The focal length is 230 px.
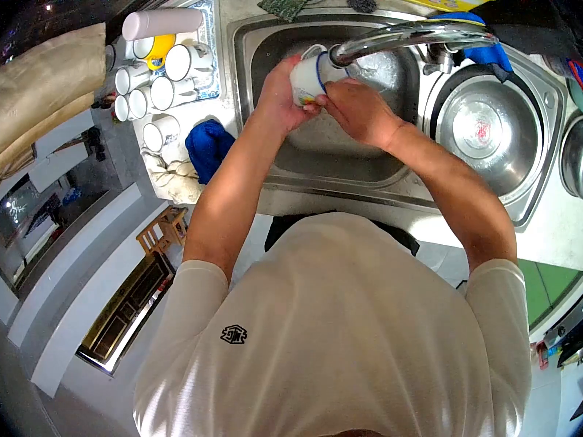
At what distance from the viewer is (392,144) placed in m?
0.28

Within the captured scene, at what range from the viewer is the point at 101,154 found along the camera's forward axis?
6.095ft

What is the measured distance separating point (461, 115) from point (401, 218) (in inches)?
11.58

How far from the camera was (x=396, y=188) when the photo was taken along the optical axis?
17.36 inches

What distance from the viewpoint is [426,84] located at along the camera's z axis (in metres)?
0.30

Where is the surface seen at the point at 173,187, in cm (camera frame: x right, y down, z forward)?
(-33.9, -9.2, 57.6)

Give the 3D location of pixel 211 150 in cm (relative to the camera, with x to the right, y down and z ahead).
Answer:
(-18.2, -15.6, 47.2)

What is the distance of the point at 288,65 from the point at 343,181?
0.929 feet

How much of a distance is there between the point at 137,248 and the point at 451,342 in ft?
7.11

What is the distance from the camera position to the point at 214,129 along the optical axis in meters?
0.46

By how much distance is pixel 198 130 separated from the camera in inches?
18.10

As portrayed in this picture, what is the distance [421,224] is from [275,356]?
1.474 ft

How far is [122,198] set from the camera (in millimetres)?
1882

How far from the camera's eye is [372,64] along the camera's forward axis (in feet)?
1.40

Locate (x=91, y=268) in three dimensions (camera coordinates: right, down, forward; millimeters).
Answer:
(-2099, 496, 1592)

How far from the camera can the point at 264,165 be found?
32.5cm

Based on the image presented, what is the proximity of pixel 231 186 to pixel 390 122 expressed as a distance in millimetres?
241
